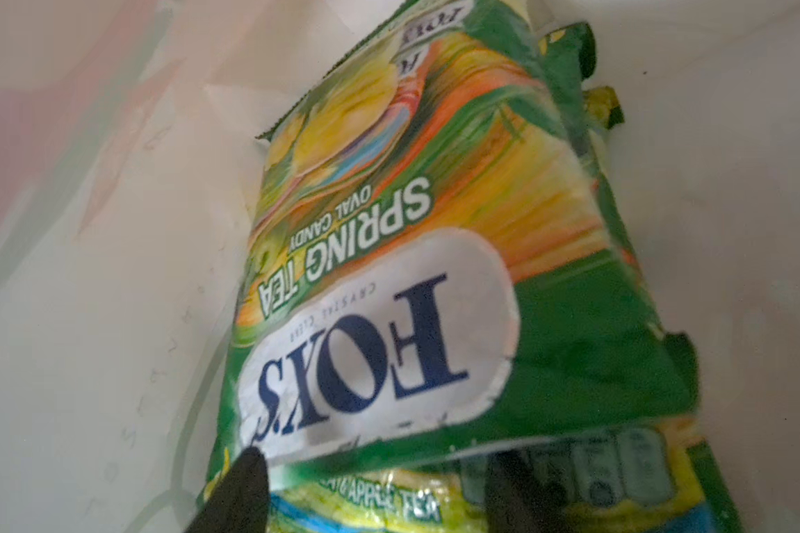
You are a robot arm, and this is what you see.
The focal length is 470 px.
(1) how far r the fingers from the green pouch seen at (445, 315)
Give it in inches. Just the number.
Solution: 1.3
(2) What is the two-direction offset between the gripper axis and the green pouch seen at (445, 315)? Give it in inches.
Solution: 0.6 to the right and 1.1 up
